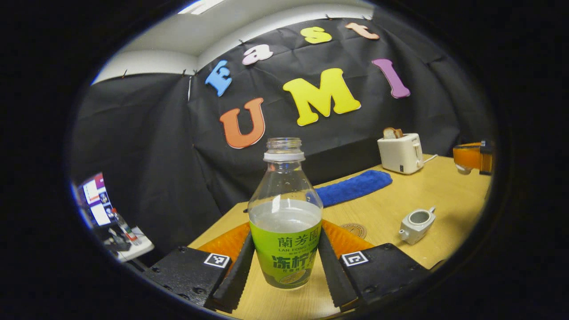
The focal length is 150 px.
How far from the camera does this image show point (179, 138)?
0.694 m

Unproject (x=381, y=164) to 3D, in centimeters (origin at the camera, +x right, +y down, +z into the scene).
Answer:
(51.9, 1.5, 62.3)

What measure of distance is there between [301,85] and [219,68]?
2.208 feet

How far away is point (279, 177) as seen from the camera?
3.64 inches

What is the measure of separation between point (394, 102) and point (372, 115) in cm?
20.8

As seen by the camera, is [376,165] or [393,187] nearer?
[393,187]

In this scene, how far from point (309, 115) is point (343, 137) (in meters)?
0.199

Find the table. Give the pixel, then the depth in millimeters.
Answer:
(399, 209), 251 millimeters

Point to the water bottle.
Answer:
(284, 213)

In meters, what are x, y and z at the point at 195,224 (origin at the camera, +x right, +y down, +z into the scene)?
(-0.509, 0.405, 0.612)

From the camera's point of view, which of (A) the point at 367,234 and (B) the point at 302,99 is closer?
(A) the point at 367,234

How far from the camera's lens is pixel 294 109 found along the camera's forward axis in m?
0.655

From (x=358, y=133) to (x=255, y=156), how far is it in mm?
529

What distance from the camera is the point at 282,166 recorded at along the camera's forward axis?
0.092 metres

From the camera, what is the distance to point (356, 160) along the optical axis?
0.628m

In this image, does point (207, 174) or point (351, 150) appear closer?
point (351, 150)

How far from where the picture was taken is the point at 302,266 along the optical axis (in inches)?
3.49

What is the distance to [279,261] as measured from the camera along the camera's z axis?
84mm

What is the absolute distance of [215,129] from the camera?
29.66 inches
